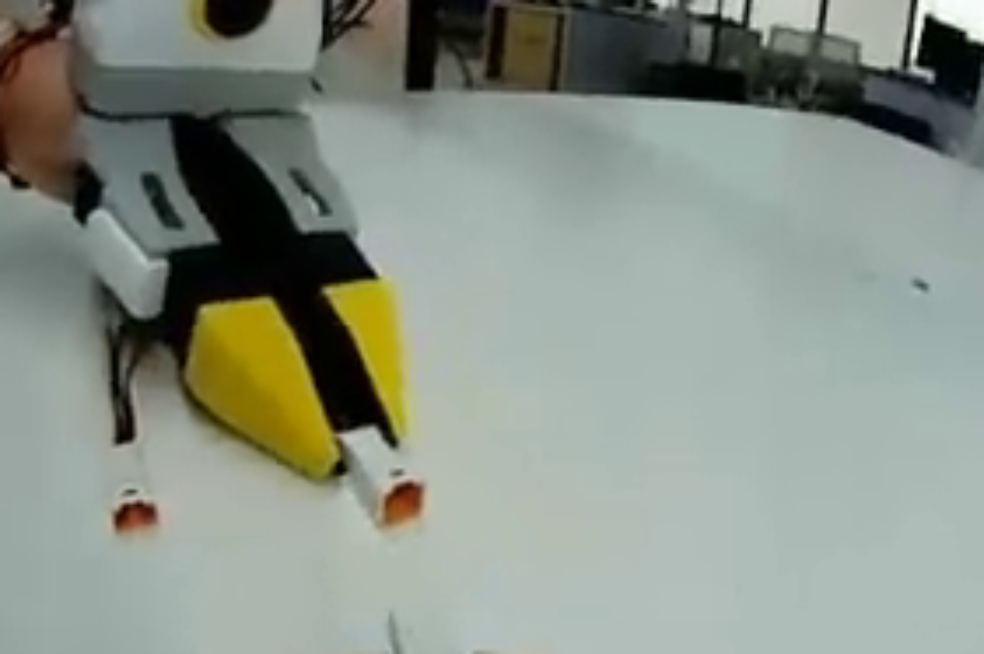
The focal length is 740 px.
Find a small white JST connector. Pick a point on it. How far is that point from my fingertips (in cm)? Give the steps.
Where the fingertips would meet: pixel (475, 641), depth ≈ 12.8 cm
Small white JST connector: pixel (383, 484), depth ≈ 16.5 cm
Forward = object depth − fingertip depth = 16.5 − 12.8 = 3.7 cm
Right of the fingertips ≈ -1.8 cm
Down from the fingertips ≈ -2.2 cm
Distance = √(forward² + right² + down²) = √(3.7² + (-1.8)² + (-2.2)²) = 4.7 cm
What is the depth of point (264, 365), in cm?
17.5
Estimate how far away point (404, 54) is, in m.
0.849
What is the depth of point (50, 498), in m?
0.161
